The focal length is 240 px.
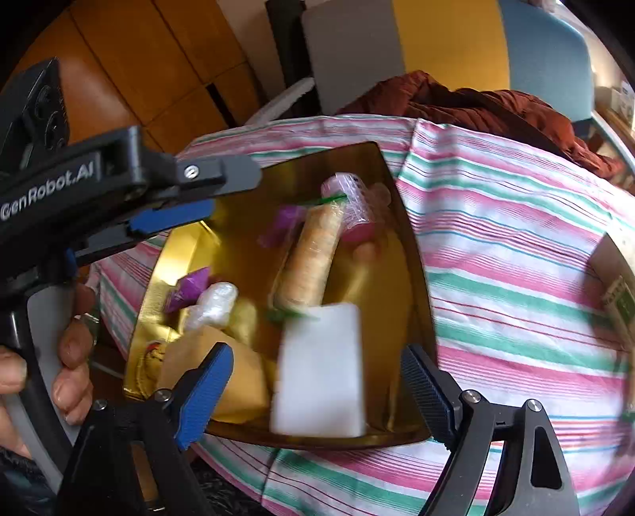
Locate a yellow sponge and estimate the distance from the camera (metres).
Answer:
[242,390], 0.142 metres

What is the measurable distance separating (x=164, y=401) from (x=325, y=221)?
166 mm

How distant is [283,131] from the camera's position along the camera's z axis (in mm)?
435

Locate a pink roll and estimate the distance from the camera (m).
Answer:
[353, 206], 0.211 m

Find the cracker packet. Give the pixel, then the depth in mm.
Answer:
[310, 257], 186 mm

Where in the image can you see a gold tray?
[412,253]

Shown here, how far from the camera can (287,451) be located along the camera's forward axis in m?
0.151

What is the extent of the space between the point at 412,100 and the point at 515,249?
0.433 m

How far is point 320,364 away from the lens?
0.512 ft

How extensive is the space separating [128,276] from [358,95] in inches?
36.89

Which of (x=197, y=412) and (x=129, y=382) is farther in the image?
(x=129, y=382)

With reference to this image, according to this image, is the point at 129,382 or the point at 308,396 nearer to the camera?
the point at 308,396

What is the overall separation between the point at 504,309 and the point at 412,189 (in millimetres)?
166

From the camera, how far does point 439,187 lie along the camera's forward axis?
241 millimetres

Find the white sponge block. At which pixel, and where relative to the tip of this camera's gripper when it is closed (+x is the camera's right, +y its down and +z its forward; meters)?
[322, 369], offset (0.003, 0.024, 0.025)

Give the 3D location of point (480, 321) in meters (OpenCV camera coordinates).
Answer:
(0.129, 0.033, 0.159)

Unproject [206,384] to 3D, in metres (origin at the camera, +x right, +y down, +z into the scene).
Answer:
(-0.045, 0.043, 0.086)

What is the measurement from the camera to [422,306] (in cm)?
15.6

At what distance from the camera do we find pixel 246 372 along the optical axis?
0.510 feet

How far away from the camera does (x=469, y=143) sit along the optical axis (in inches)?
10.41

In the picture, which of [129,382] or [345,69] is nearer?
[129,382]

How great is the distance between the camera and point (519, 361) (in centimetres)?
13.1
